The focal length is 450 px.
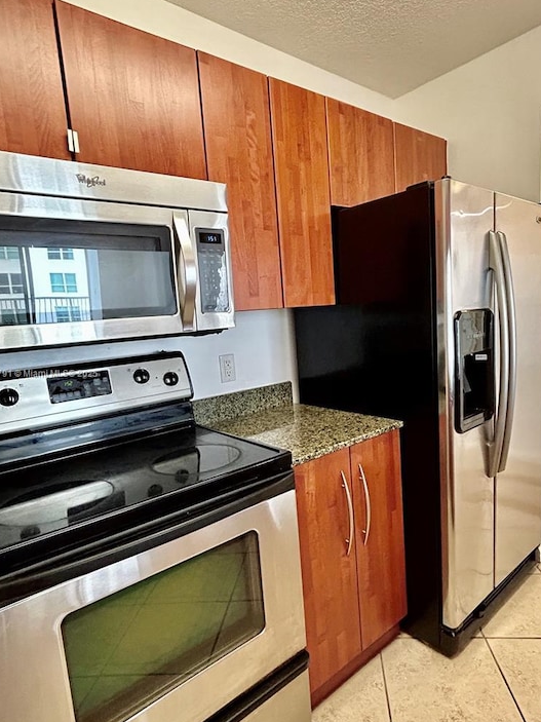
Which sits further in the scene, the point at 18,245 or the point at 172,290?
the point at 172,290

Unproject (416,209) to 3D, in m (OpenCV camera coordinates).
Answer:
(0.50, -0.51, 1.54)

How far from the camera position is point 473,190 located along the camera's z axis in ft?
5.09

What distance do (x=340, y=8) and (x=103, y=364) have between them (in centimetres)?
164

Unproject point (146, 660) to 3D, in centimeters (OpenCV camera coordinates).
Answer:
(-30, 72, 108)

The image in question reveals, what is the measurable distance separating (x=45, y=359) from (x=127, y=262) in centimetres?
45

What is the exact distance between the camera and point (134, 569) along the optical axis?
1013 millimetres

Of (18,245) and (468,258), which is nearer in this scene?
(18,245)

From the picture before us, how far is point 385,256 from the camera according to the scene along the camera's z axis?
1.67 m

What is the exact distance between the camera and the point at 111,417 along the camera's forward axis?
4.79ft

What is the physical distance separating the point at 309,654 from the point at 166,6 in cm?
234

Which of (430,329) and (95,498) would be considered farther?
(430,329)

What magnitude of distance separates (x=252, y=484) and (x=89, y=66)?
1.19 meters

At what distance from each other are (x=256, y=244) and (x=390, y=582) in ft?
4.49

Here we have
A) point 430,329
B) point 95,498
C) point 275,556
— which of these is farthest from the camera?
point 430,329

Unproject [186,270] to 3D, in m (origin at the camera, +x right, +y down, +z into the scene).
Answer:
(-0.24, -0.26, 1.34)

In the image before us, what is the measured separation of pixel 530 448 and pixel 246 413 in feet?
4.21

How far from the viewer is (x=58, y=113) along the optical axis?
1.21 m

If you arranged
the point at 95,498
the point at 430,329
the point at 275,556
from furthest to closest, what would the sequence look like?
the point at 430,329, the point at 275,556, the point at 95,498

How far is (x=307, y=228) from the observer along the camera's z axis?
1745 mm

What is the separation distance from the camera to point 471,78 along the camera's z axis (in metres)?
2.25

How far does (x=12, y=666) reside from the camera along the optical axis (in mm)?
872

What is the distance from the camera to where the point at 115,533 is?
38.9 inches
